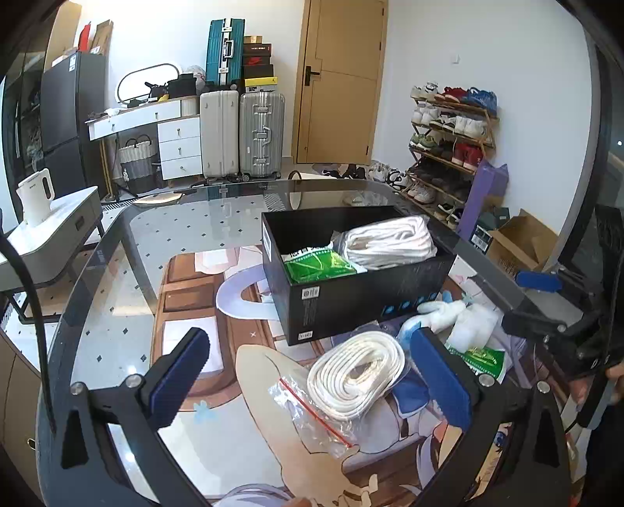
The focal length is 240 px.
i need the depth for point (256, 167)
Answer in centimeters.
Roughly 174.1 cm.
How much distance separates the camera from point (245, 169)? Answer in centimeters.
Roughly 174.2 cm.
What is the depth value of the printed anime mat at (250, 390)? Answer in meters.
Roughly 0.161 m.
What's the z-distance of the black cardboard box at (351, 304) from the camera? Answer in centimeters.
Roughly 19.1 cm.
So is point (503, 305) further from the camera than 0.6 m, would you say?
No.
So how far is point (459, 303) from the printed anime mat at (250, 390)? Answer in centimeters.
Roughly 20.9 cm.
